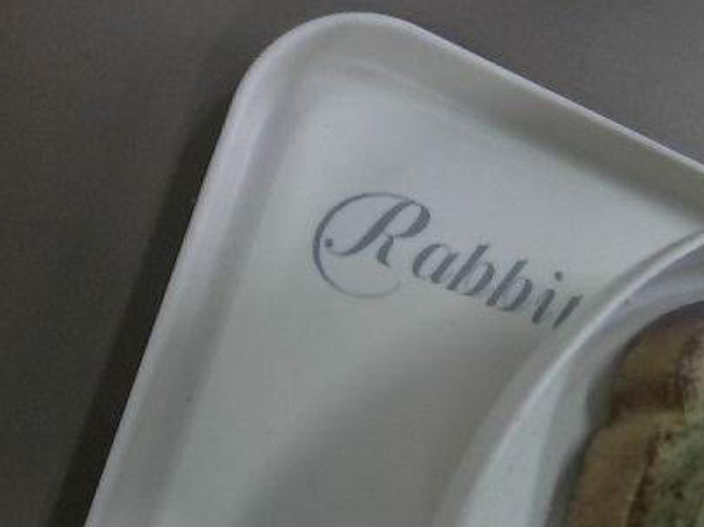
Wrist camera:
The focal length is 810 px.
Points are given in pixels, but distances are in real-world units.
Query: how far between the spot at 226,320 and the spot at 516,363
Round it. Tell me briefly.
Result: It's about 3 inches.
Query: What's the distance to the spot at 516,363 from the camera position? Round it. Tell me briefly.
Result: It's roughly 9 inches from the lens.
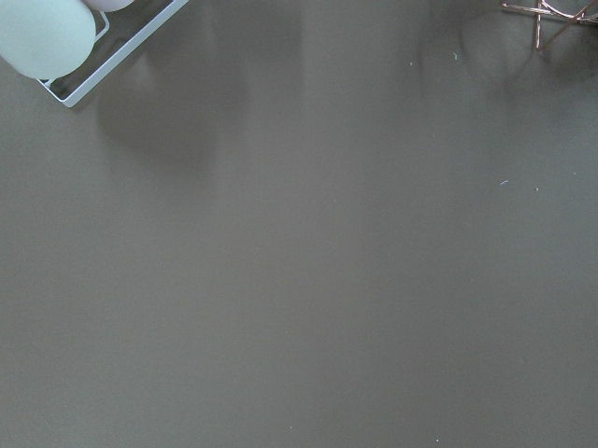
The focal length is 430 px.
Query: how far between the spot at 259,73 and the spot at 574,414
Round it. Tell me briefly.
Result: It's about 17 inches.
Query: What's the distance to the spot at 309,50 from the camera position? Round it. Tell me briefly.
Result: It's roughly 17 inches from the lens.
